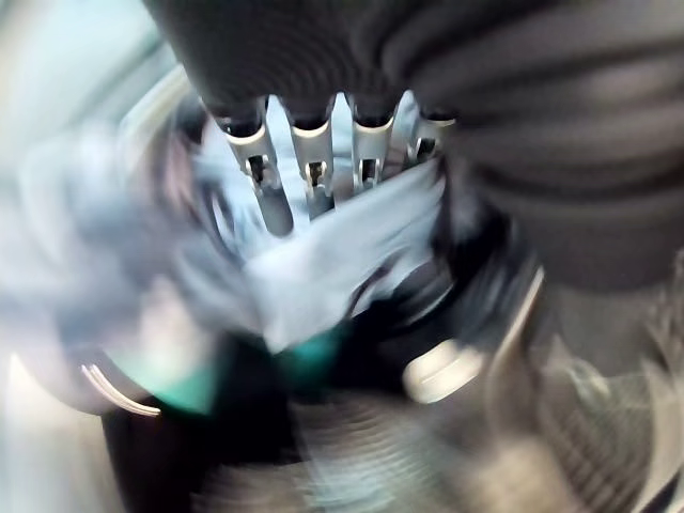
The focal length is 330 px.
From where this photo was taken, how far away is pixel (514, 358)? 10.1 cm.
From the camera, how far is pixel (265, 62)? 6.6 cm.
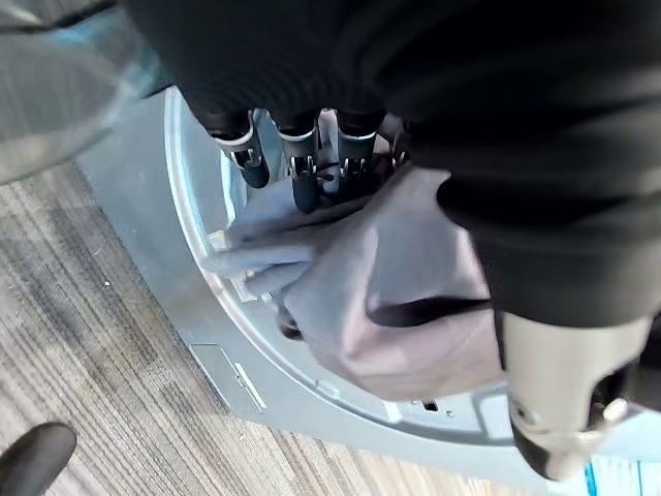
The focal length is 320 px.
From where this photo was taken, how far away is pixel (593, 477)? 26.6 cm.
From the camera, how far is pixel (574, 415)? 8.2 cm.
